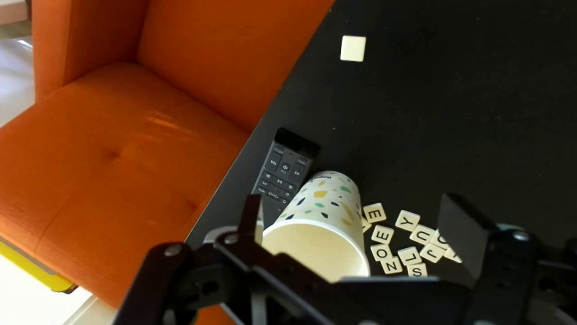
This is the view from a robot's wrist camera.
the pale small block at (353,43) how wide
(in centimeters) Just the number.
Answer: 1.9
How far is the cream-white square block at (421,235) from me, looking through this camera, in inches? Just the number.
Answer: 13.1
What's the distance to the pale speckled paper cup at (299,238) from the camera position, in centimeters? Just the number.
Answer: 30.3
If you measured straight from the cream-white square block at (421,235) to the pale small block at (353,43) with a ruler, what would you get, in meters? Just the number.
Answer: 0.198
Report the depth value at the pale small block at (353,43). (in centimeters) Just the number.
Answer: 27.7
